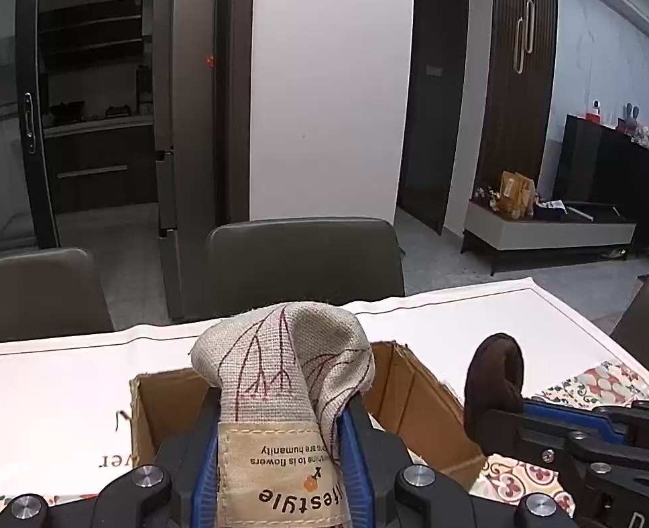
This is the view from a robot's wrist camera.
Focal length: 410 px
Operator: Please tell me the depth of the point at (342, 423) as seen from the camera. Reply in plain English.
Robot: Close to 0.10 metres.
Operator: Range to the point at (86, 118)? Reply in plain English.
Robot: Looks like 2.82 metres.
Operator: How long would a straight line from the point at (49, 235) to the point at (177, 290) be? Reply in plain English.
Robot: About 0.63 metres, straight-line.
Operator: Along the viewing direction, how far away is the point at (272, 16)? Reply in plain English.
Robot: The camera is 1.16 metres from the point at (272, 16).
Operator: So how far away from us is the point at (177, 290) in this picture? Reply in plain English.
Robot: I'd say 1.73 metres.
